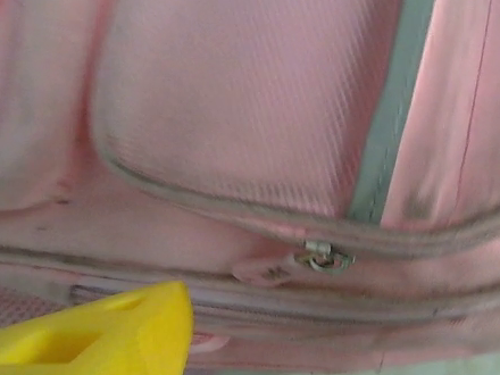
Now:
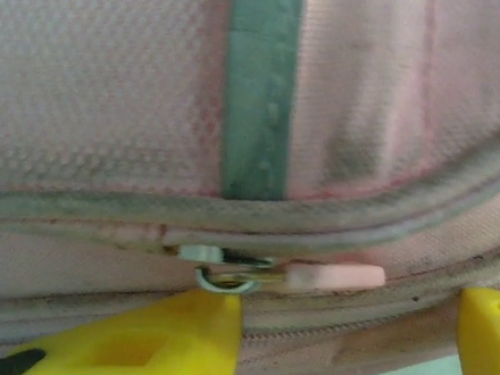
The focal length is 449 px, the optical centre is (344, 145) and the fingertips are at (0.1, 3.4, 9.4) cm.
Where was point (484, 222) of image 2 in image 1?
[485, 263]
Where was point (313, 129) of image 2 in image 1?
[399, 190]
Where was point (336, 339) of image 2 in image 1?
[376, 332]
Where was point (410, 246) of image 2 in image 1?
[437, 271]
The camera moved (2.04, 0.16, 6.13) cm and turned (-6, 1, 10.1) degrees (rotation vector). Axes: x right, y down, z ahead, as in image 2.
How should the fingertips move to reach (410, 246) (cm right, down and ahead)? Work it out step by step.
In image 1: (437, 271)
Lens distortion: small
With the camera's turn undone = (437, 271) rotated by (6, -1, -10.1) degrees = (443, 204)
Parallax in y = 204 − 246 = -42 px
Pixels from centre = 204 − 145 = 59 px
Depth = (focal length × move down − pixels from centre × move ahead) ÷ parallax = (449 × 0.16 − 59 × 6.13) ÷ (-42) = (71.84 − 361.67) ÷ (-42) = -289.83 ÷ (-42) = 6.9 cm
Right of the camera = (x − centre x) × depth ÷ focal length = (410 − 344) × 6.9 ÷ 449 = 1.0 cm
Down from the camera = (y − centre y) × depth ÷ focal length = (246 − 145) × 6.9 ÷ 449 = 1.6 cm
Offset = (right, down, depth) − fingertips = (1.0, 1.6, 6.9) − (0.1, 3.4, 9.4) = (0.9, -1.8, -2.5) cm
Would the fingertips close on that exact spot? no
